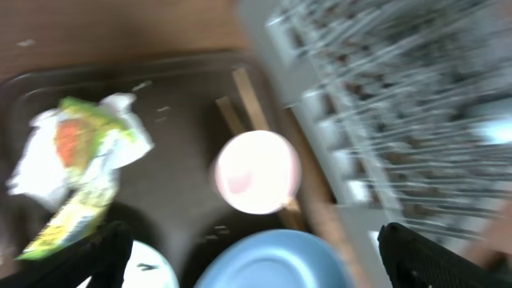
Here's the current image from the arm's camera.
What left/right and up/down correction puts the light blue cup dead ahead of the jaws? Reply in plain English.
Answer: Slide 3.0 cm to the right and 19.6 cm down.
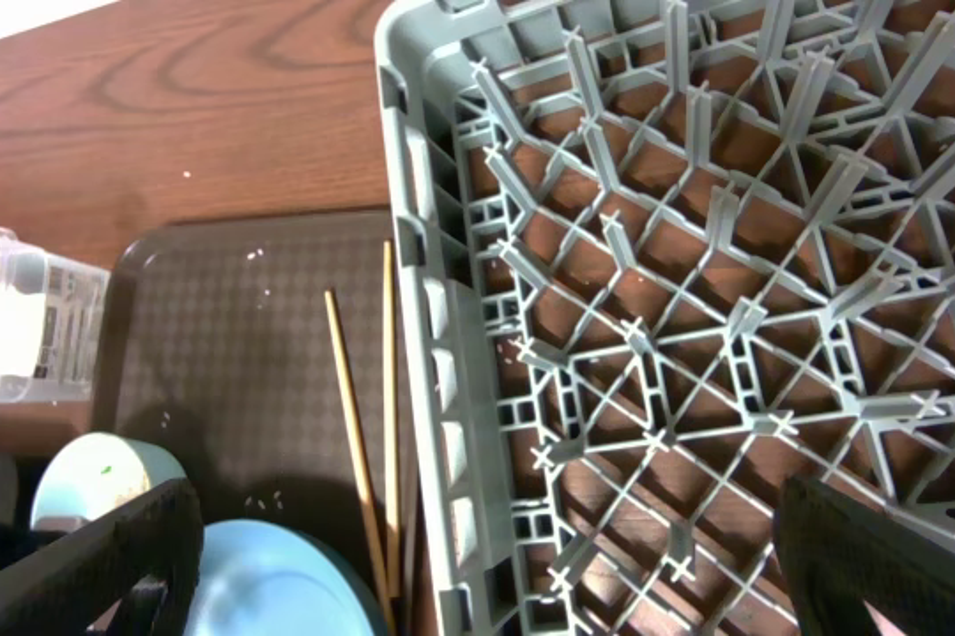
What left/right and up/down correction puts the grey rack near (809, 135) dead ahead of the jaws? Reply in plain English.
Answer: Slide 18.0 cm to the right and 3.0 cm up.
